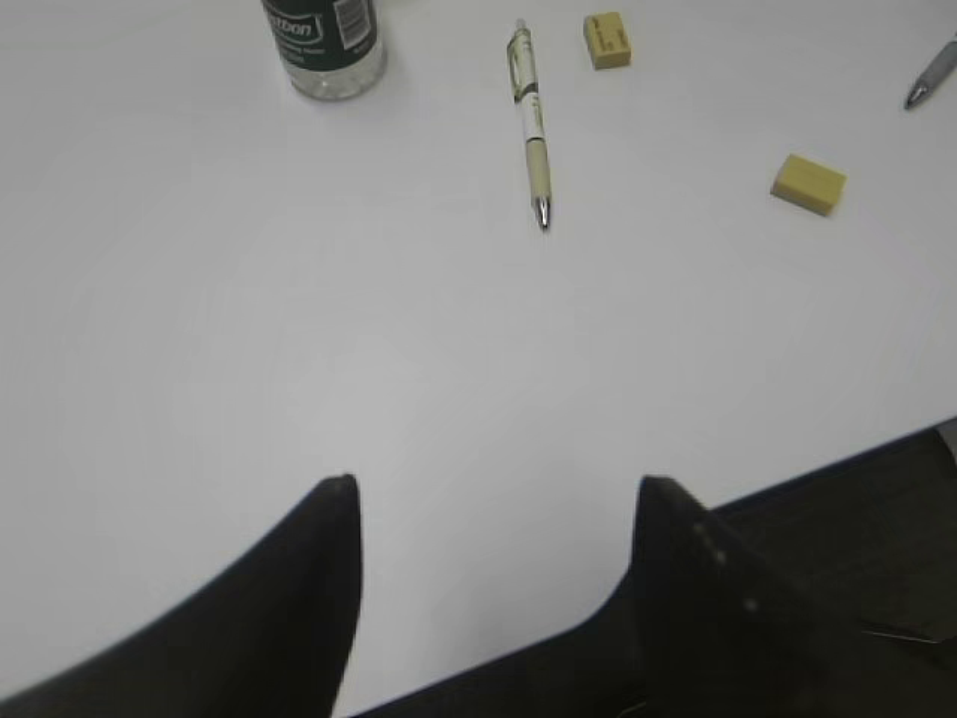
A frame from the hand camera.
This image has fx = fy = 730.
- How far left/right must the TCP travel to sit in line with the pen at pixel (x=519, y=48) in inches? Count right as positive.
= +0.8
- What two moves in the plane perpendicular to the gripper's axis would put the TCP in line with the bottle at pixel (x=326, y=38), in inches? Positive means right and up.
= -3.3, +3.0
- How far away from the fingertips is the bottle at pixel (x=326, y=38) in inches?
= 13.1
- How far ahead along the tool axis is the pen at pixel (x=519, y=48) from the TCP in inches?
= 14.3
